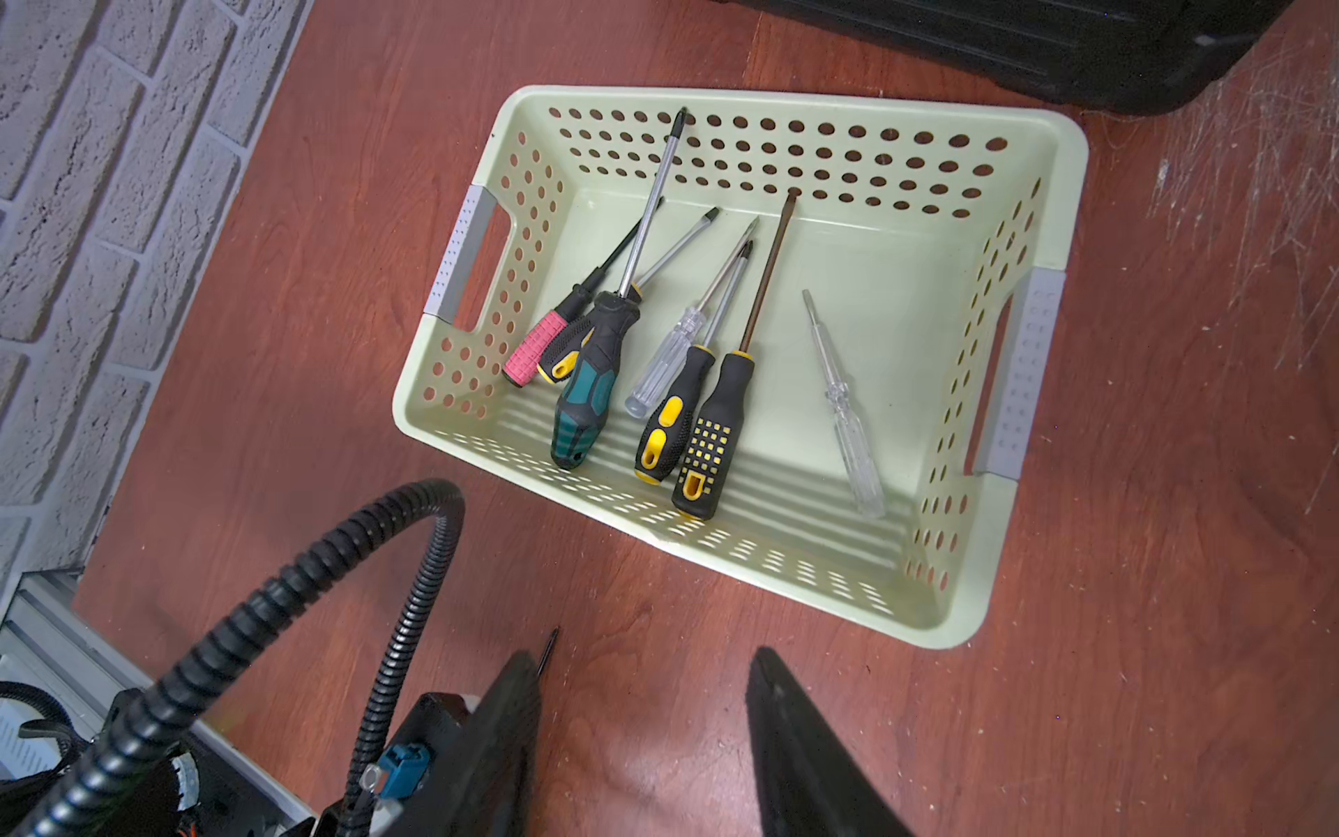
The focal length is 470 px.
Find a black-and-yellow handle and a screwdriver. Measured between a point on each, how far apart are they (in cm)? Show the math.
Black-and-yellow handle: pixel (667, 431), depth ≈ 27.8 cm
Screwdriver: pixel (718, 425), depth ≈ 26.6 cm
Difference in the image plane ≈ 2.9 cm
Depth difference = 27.8 - 26.6 = 1.2 cm
Total distance = √(difference in the image plane² + depth difference²) = √(2.9² + 1.2²) = 3.1 cm
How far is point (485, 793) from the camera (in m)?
0.066
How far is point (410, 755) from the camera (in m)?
0.198
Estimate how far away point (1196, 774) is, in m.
0.204
